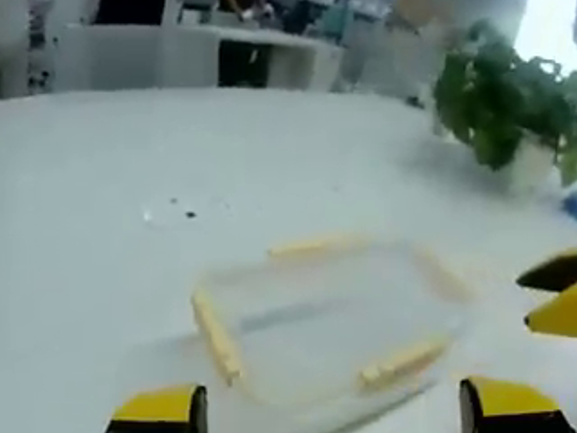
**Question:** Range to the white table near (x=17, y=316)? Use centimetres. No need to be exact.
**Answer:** 25 centimetres

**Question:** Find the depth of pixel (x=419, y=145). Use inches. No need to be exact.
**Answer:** 32 inches

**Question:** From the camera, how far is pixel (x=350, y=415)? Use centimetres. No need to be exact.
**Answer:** 23 centimetres

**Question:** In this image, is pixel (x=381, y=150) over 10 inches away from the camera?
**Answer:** yes

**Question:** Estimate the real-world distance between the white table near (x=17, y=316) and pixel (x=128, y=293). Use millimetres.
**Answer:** 105 millimetres

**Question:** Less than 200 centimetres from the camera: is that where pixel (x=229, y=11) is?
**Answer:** no

